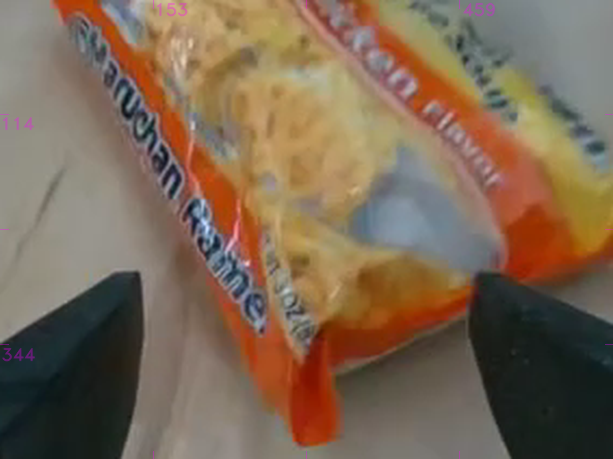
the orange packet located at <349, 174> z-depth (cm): 15.4
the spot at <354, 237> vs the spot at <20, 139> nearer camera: spot at <354, 237>
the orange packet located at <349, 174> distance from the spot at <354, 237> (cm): 1.6
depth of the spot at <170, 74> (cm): 17.1
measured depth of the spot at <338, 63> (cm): 17.5
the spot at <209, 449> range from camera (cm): 14.5
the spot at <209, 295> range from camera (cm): 16.5
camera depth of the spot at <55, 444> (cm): 7.0
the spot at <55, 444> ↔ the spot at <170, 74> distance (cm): 11.8
